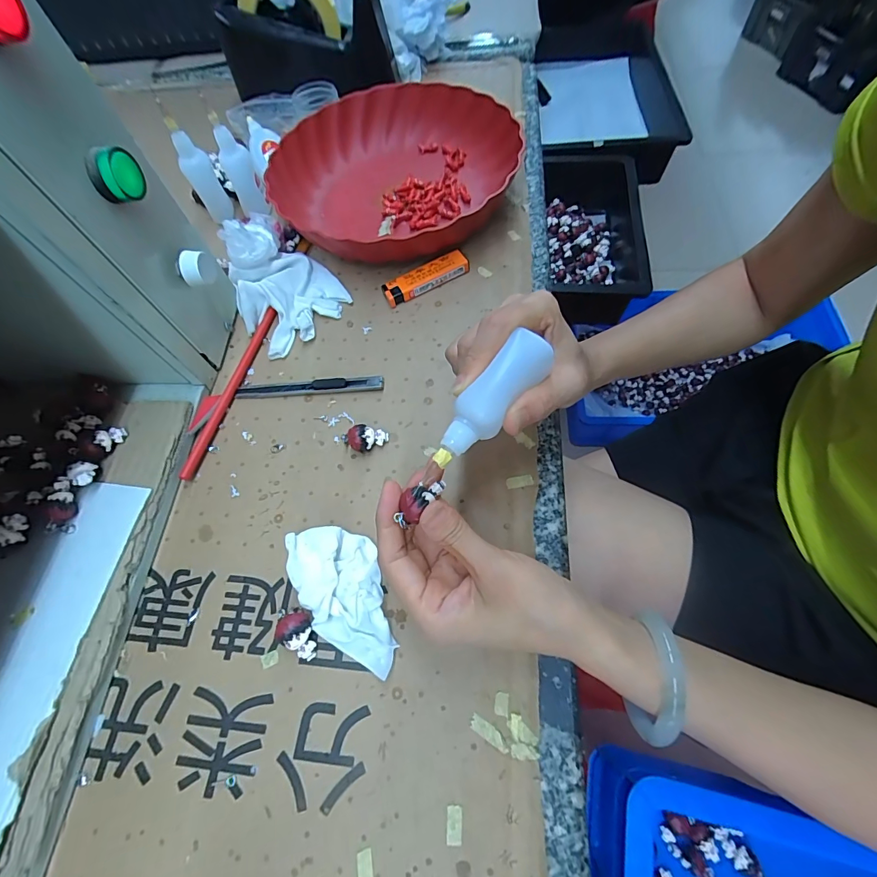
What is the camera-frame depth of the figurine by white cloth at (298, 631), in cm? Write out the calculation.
Opposite edges: (299, 607), (299, 658)
Actual size across the line of sight ≈ 3.2 cm
Apparent size = 658 − 607 = 51 px
Focal length ≈ 410 px
Distance from the camera = focal length × actual size ÷ apparent size = 410 × 3.2 ÷ 51 = 25.7 cm
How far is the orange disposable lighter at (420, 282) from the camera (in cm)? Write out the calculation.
Opposite edges: (385, 297), (467, 258)
Actual size across the line of sight ≈ 8.2 cm
Apparent size = √((467 − 385)² + (297 − 258)²) = 91 px
Distance from the camera = focal length × actual size ÷ apparent size = 410 × 8.2 ÷ 91 = 36.9 cm
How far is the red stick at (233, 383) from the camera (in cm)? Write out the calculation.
Opposite edges: (271, 307), (183, 481)
Actual size across the line of sight ≈ 16.2 cm
Apparent size = √((271 − 183)² + (481 − 307)²) = 195 px
Distance from the camera = focal length × actual size ÷ apparent size = 410 × 16.2 ÷ 195 = 34.1 cm
